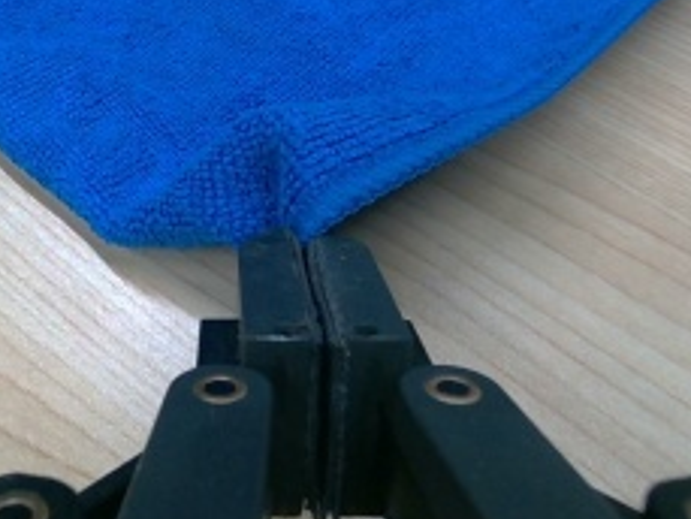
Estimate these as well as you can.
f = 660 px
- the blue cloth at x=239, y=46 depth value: 17 cm
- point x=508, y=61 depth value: 17 cm
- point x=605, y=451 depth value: 13 cm
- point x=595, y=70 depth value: 17 cm
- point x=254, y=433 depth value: 6 cm
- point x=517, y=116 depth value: 15 cm
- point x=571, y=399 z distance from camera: 13 cm
